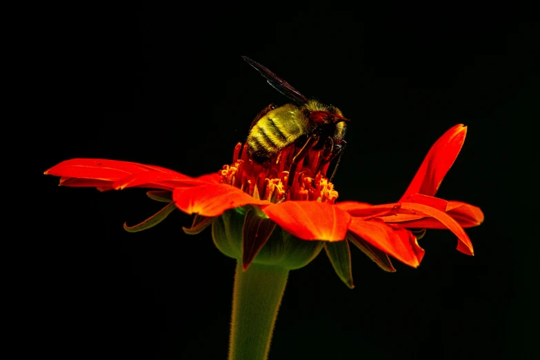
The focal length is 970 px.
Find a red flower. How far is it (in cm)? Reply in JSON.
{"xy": [300, 201], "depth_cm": 15.0}
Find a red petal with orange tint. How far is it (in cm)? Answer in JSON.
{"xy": [121, 175], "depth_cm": 15.1}
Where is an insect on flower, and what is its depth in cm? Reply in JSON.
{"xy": [296, 128], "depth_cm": 16.3}
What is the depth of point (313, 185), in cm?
16.4
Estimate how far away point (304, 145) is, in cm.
16.4
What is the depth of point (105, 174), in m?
0.150
